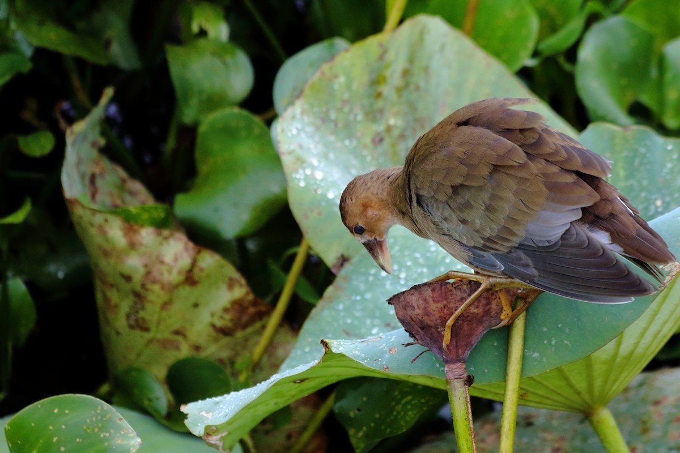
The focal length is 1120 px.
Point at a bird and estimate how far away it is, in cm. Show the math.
Location: (510, 209)
Edge pixels: (353, 179), (671, 252)
Apparent size = √((671 − 353)² + (252 − 179)²) = 326 px
Real size ≈ 22.7 cm
Distance = focal length × real size ÷ apparent size = 1120 × 22.7 ÷ 326 = 78.0 cm
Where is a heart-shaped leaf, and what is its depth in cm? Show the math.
Location: (233, 176)
Edge pixels: (221, 239), (244, 110)
Apparent size = √((244 − 221)² + (239 − 110)²) = 131 px
Real size ≈ 12.3 cm
Distance = focal length × real size ÷ apparent size = 1120 × 12.3 ÷ 131 = 105.2 cm
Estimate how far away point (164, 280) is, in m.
0.97
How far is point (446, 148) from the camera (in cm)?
79.9
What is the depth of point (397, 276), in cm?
93.4
